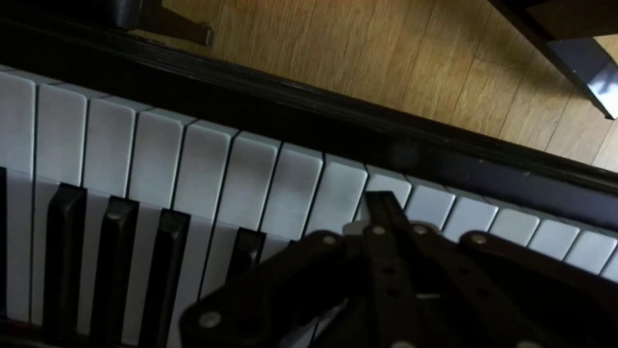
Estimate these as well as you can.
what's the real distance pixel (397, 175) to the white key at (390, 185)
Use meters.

About 0.011 metres

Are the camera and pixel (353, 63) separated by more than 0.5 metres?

Yes

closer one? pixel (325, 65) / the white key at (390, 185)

The white key at (390, 185)

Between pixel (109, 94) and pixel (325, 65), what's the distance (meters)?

About 0.741 metres

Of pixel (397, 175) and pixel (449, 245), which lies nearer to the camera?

Pixel (449, 245)

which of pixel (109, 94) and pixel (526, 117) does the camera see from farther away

Pixel (526, 117)

